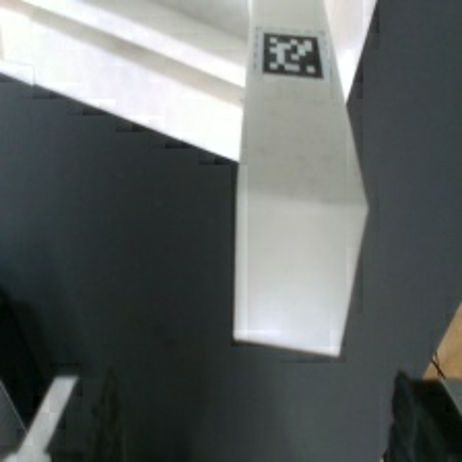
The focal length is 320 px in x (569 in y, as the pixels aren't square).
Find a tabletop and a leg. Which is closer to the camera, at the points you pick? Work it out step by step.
Tabletop: pixel (124, 62), depth ≈ 17.8 cm
Leg: pixel (300, 207), depth ≈ 7.7 cm
Comparison: 7.7 < 17.8
Answer: leg
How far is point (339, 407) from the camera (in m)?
0.34
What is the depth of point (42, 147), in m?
0.22
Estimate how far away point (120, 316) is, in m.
0.28
